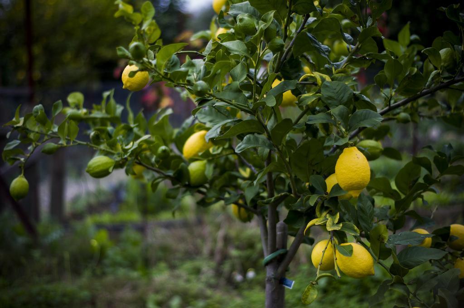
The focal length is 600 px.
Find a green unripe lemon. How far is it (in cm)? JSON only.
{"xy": [100, 166], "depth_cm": 117.9}
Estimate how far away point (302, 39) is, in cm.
103.7
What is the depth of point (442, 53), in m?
1.104
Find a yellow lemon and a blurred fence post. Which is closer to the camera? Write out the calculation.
Yellow lemon: at (352, 171), depth ≈ 97.9 cm
Blurred fence post: at (58, 185), depth ≈ 406.5 cm
Comparison: 97.9 < 406.5
Answer: yellow lemon
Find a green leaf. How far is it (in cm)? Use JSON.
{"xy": [418, 255], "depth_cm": 104.3}
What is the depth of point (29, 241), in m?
3.096
